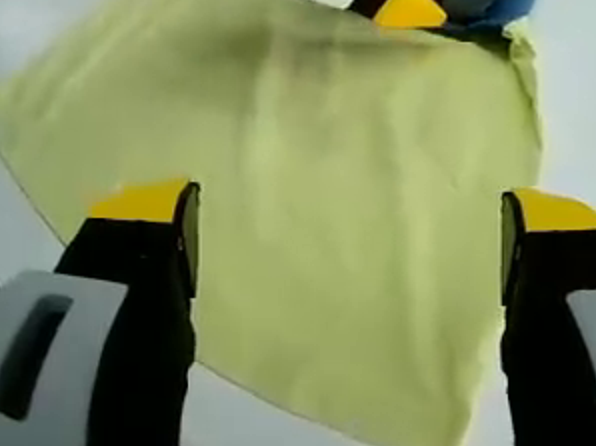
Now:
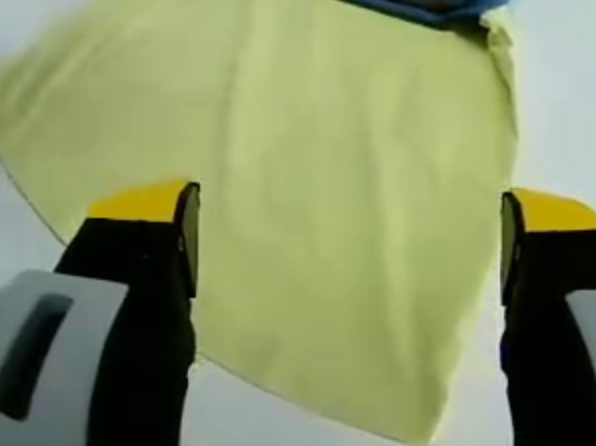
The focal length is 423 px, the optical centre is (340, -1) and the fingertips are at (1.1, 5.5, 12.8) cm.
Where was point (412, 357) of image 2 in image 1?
[436, 375]
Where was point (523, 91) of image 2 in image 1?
[543, 102]
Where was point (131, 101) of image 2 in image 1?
[145, 105]
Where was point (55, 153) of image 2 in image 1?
[66, 159]
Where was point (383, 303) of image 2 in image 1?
[405, 317]
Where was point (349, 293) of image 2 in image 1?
[370, 306]
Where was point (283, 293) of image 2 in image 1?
[303, 306]
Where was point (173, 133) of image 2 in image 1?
[188, 138]
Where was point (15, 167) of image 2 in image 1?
[24, 173]
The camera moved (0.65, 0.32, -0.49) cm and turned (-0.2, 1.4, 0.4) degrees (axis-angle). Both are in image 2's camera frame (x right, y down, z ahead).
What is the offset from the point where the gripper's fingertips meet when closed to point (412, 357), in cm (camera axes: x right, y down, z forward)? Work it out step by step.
In image 1: (436, 375)
Lens distortion: too large to triangulate
Depth by eye ≈ 11.9 cm
Right of the camera ≈ 2.8 cm
Down from the camera ≈ 14.0 cm
From the fingertips = (right, down, depth) - fingertips = (2.8, 14.0, 11.9) - (1.1, 5.5, 12.8) = (1.7, 8.5, -0.9) cm
Would the fingertips close on that exact spot? no
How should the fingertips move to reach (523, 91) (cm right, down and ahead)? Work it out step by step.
In image 1: (543, 102)
Lens distortion: too large to triangulate
Depth by eye ≈ 23.3 cm
Right of the camera ≈ 10.9 cm
Down from the camera ≈ 5.5 cm
From the fingertips = (right, down, depth) - fingertips = (10.9, 5.5, 23.3) - (1.1, 5.5, 12.8) = (9.8, 0.0, 10.5) cm
Would the fingertips close on that exact spot? no
